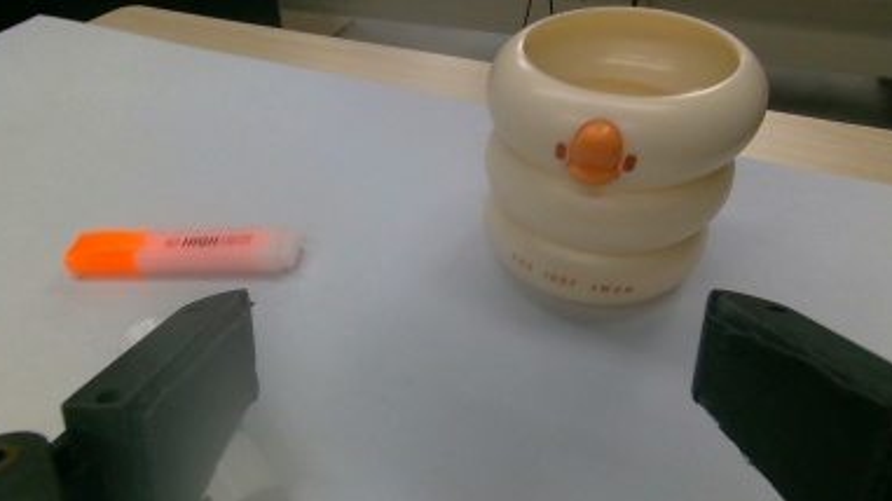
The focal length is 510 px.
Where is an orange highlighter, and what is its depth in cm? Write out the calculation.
Position in the image: (246, 249)
Edges: (66, 254), (300, 250)
Span in pixels = √((300 − 66)² + (254 − 250)²) = 234 px
Real span ≈ 12.1 cm
Depth = focal length × real span ÷ span in pixels = 510 × 12.1 ÷ 234 = 26.4 cm
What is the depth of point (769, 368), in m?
0.076
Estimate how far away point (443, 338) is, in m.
0.226
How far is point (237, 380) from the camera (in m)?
0.086
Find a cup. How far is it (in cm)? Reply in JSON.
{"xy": [616, 71], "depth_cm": 22.5}
